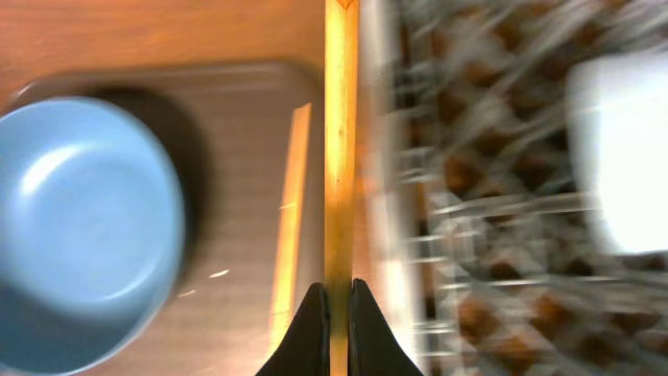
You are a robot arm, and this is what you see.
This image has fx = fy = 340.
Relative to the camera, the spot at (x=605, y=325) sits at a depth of 24 cm.
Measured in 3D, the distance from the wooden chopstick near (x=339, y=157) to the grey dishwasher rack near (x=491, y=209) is 21 cm.
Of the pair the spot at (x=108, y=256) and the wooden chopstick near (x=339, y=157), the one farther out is the spot at (x=108, y=256).
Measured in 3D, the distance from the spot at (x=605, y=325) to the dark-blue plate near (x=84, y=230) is 42 cm.
